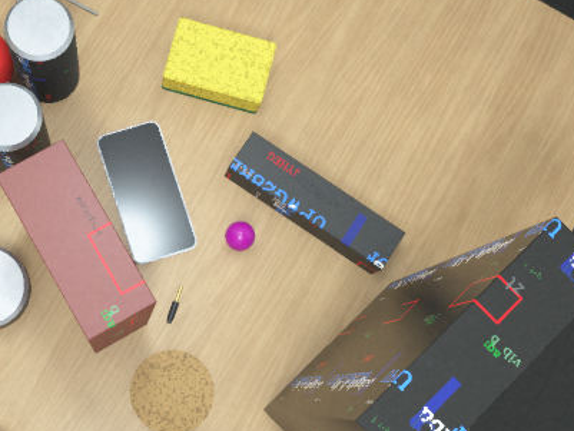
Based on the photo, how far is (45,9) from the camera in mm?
761

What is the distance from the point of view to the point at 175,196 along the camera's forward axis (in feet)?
2.834

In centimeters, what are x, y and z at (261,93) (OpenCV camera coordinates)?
(-2.9, -12.6, 87.7)

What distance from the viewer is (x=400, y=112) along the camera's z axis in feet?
3.093

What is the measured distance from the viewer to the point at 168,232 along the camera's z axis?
2.803 feet

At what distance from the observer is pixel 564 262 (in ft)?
1.881

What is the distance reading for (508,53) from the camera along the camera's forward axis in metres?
0.983

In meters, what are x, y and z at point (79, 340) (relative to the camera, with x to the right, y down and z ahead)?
(-0.213, 0.128, 0.820)

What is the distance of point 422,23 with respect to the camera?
0.970 meters

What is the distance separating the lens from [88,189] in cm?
63.5

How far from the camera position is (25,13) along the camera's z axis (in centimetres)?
75.6

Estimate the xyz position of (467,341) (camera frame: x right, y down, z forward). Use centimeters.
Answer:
(11.3, 8.1, 54.9)
